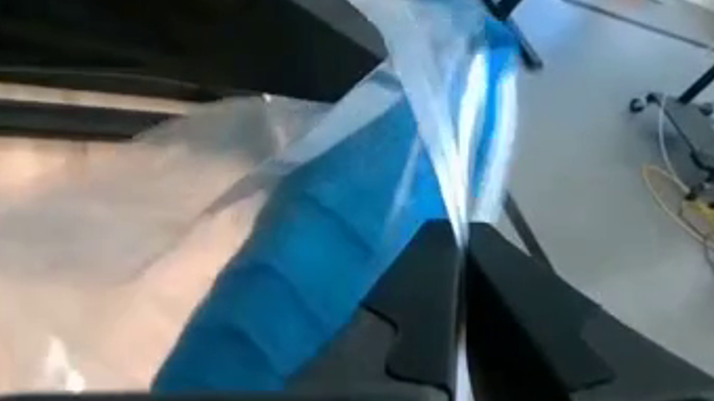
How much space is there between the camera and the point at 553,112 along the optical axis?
2.99 meters

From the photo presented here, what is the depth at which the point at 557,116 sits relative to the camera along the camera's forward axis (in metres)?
2.98

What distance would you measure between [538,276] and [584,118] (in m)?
3.22

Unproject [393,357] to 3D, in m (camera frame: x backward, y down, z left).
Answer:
(-0.066, 0.015, -0.004)

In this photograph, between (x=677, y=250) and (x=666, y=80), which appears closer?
(x=677, y=250)

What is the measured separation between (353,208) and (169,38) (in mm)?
41

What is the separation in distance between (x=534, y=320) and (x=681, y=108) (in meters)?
3.89

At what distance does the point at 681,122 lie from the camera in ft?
11.16

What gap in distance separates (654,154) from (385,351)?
11.562ft

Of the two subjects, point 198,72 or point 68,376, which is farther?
point 68,376

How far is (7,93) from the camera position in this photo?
1.720 feet

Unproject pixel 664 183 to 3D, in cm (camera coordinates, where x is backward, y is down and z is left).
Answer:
(-313.0, -7.9, -145.7)

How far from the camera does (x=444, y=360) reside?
0.215ft

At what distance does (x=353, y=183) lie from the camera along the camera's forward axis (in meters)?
0.12

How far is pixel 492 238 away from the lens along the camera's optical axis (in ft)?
0.33

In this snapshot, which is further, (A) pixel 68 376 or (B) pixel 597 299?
(B) pixel 597 299

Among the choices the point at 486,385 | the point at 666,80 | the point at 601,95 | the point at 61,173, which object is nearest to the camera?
the point at 486,385

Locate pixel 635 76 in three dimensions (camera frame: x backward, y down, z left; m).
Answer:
(-3.767, -0.712, -1.606)

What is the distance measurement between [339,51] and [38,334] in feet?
1.29

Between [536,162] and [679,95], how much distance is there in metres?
1.74

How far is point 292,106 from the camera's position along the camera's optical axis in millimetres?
131

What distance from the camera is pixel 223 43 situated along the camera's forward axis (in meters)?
0.11

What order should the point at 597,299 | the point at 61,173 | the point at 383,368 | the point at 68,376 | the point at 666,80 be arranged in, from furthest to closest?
1. the point at 666,80
2. the point at 597,299
3. the point at 61,173
4. the point at 68,376
5. the point at 383,368
